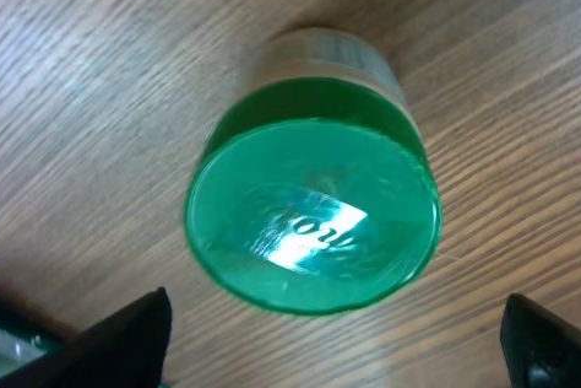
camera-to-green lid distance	9.7 centimetres
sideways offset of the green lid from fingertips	0.5 centimetres to the left
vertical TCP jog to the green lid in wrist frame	2.1 centimetres up
